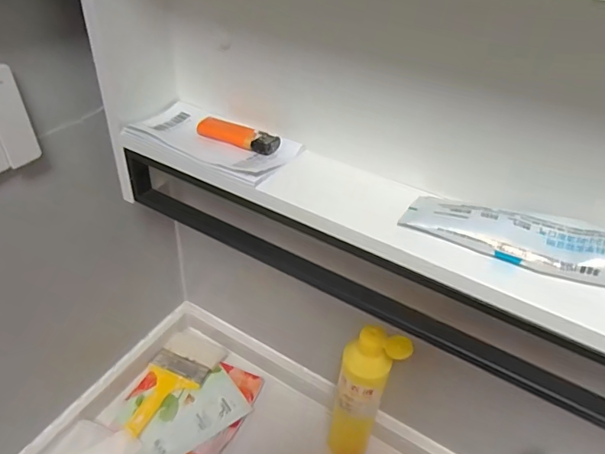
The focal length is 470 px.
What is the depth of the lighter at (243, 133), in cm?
45.7
